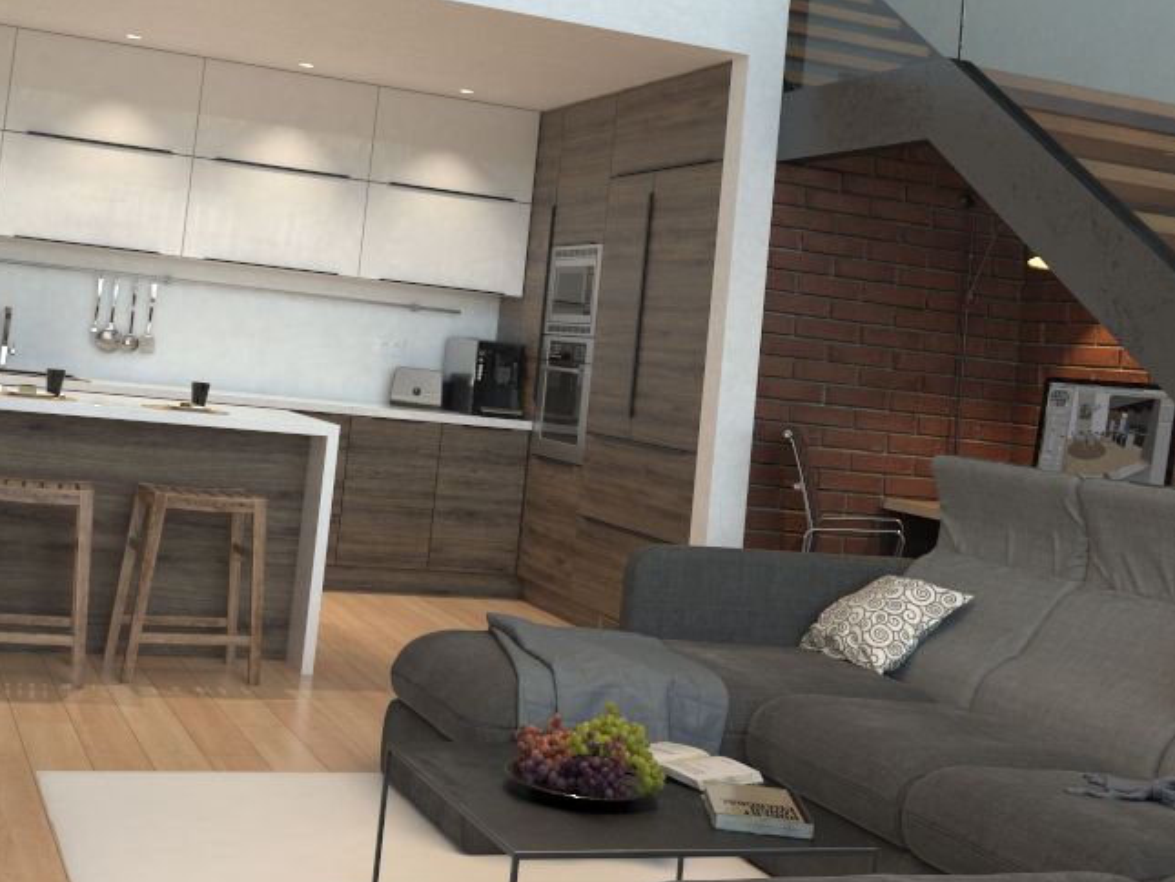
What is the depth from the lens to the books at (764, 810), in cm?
299.2
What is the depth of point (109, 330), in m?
7.65
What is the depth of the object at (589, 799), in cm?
305.3
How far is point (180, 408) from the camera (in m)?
5.59
